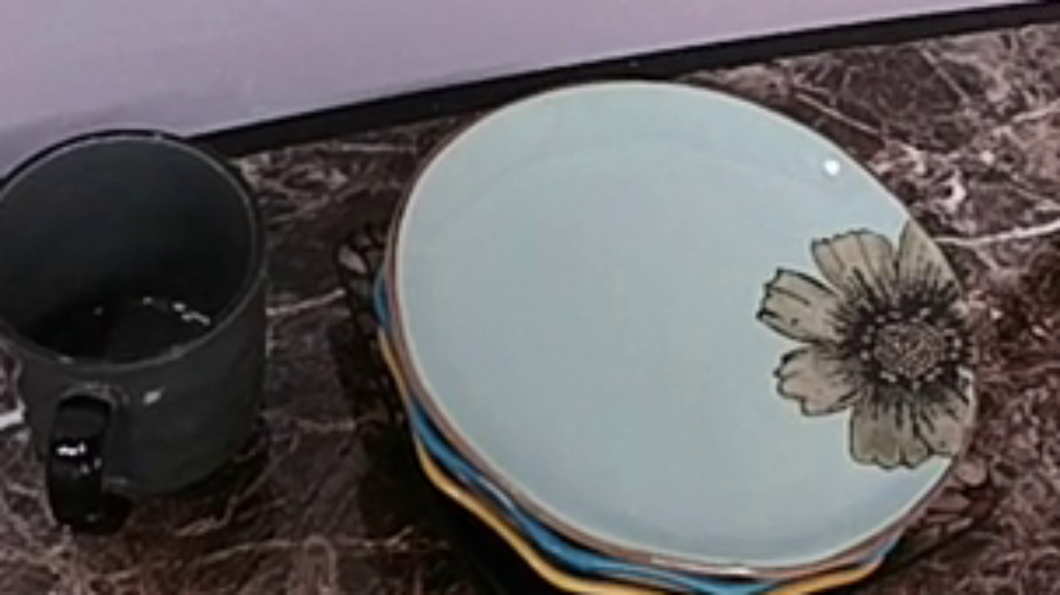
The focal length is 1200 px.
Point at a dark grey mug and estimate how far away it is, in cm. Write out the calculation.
Pixel: (120, 246)
Edges: (76, 142), (198, 478)
Size in pixels = √((198 − 76)² + (478 − 142)²) = 357 px
Real size ≈ 11.4 cm
Depth = focal length × real size ÷ size in pixels = 1200 × 11.4 ÷ 357 = 38.3 cm
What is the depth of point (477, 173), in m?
0.40
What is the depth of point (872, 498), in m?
0.34
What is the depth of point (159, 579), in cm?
37.3
